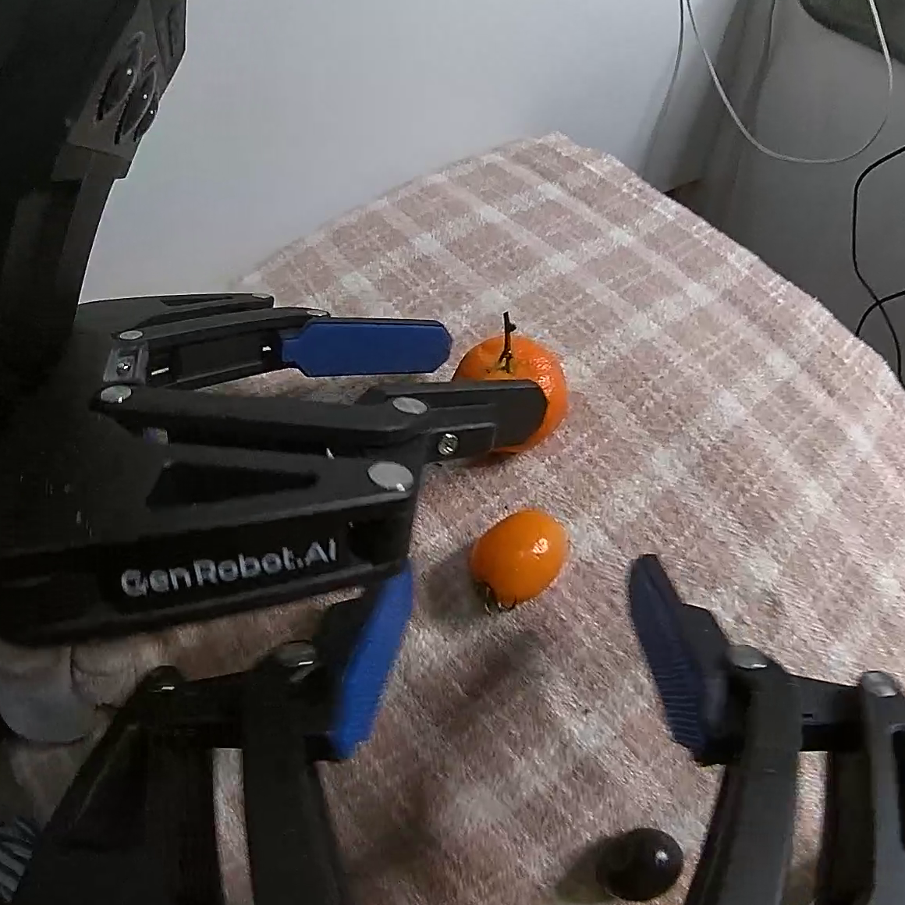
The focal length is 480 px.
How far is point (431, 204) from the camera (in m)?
0.23
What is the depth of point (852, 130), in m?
0.28
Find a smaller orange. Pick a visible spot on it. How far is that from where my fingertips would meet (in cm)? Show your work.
Where the fingertips would meet: pixel (519, 572), depth: about 12.9 cm
Smaller orange: pixel (519, 555), depth: about 12.6 cm
Forward = object depth - fingertip depth = 12.6 - 12.9 = -0.3 cm
Right of the fingertips: about 0.0 cm
Down from the fingertips: about -0.6 cm
Total distance = sqrt(forward^2 + right^2 + down^2) = sqrt((-0.3)^2 + 0.0^2 + (-0.6)^2) = 0.7 cm
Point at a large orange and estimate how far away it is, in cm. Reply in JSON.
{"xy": [502, 357], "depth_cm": 14.3}
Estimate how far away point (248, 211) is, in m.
0.20
